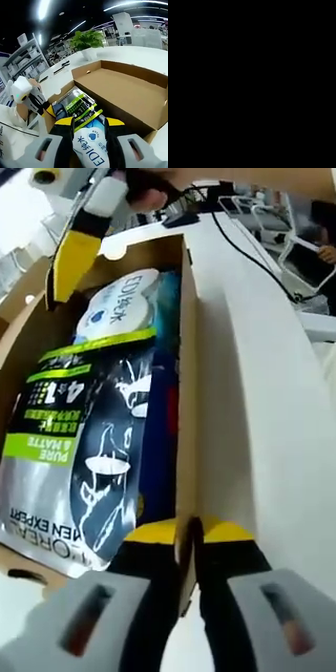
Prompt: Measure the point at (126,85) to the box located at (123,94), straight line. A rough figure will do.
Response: 47 mm

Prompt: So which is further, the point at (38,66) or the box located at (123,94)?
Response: The point at (38,66)

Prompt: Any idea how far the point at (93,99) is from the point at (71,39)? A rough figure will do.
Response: 677 mm

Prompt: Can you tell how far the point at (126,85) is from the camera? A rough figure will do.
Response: 181 mm

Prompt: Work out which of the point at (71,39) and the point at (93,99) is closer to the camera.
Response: The point at (93,99)

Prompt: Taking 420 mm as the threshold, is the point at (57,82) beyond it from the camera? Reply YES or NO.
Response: YES

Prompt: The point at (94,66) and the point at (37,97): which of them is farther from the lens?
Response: The point at (94,66)

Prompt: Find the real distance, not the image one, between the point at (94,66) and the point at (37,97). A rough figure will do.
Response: 265 mm

